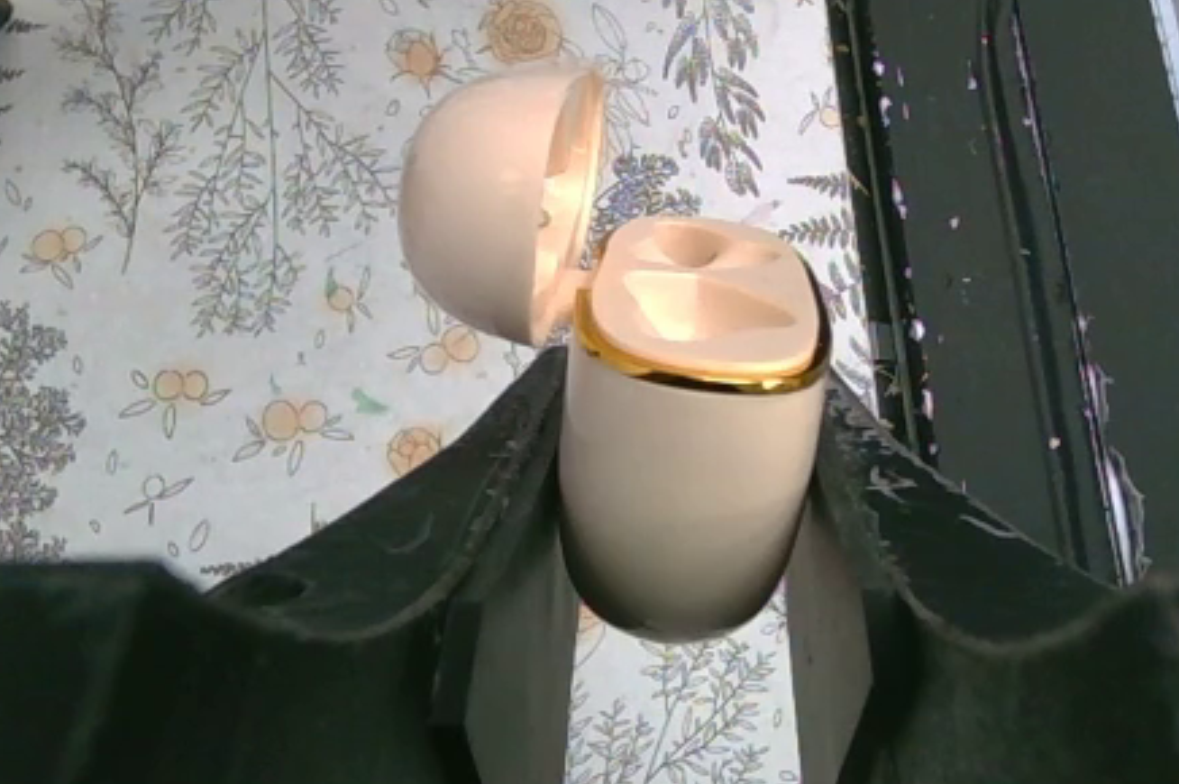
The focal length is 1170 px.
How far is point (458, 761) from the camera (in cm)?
6.4
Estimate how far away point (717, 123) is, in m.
0.422
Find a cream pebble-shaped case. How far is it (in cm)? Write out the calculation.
Pixel: (690, 312)
Edges: (506, 71), (773, 584)
Size in the image = sqrt((773 - 506)^2 + (584 - 71)^2) = 578 px
Physical size: about 4.9 cm
Depth = focal length * physical size / size in the image = 1170 * 4.9 / 578 = 9.9 cm
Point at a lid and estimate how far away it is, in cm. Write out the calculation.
Pixel: (498, 177)
Edges: (476, 327), (517, 68)
Size in the image = sqrt((517 - 476)^2 + (327 - 68)^2) = 262 px
Physical size: about 2.2 cm
Depth = focal length * physical size / size in the image = 1170 * 2.2 / 262 = 9.8 cm
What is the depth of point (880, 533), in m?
0.087
